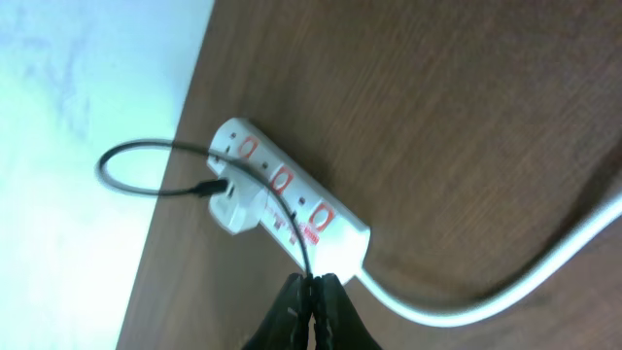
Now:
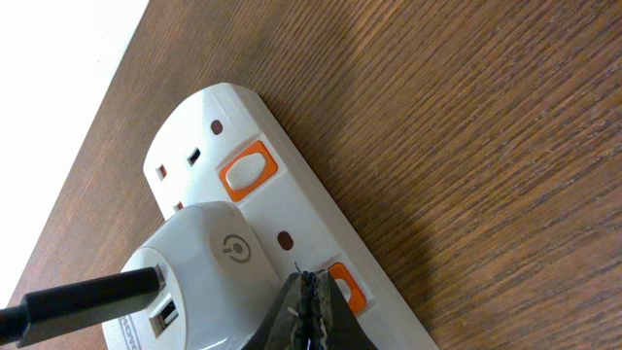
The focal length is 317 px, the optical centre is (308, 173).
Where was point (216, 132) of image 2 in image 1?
[233, 137]
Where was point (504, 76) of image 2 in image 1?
[319, 94]
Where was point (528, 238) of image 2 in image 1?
[336, 142]
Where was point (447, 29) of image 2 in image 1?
[301, 82]
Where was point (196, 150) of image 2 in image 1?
[228, 146]
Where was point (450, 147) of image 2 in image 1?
[311, 120]
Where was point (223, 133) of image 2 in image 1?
[236, 137]
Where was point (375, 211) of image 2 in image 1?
[296, 150]
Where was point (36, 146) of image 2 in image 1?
[145, 174]
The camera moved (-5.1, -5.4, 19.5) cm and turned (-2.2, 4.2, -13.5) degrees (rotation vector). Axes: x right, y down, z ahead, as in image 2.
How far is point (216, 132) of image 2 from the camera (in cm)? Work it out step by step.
Match in image 1: (233, 137)
Lens distortion: small
Without the rotation = (233, 137) rotated by (2.2, -4.2, 13.5) degrees = (220, 104)
Parallax in y = 104 − 132 = -28 px
Pixels from centre = 104 − 173 = -69 px
Depth = (focal length × move down − pixels from centre × move ahead) / parallax = (317 × (-5.4) − (-69) × 19.5) / (-28) = (-1711.8 − (-1345.5)) / (-28) = -366.3 / (-28) = 13.1 cm
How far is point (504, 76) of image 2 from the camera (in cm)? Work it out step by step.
Match in image 1: (319, 94)
Lens distortion: small
Without the rotation = (319, 94) rotated by (2.2, -4.2, 13.5) degrees = (316, 83)
Parallax in x = 316 − 504 = -188 px
Pixels from centre = 316 − 308 = 8 px
Depth = (focal length × move right − pixels from centre × move ahead) / parallax = (317 × (-5.1) − 8 × 19.5) / (-188) = (-1616.7 − 156) / (-188) = -1772.7 / (-188) = 9.4 cm
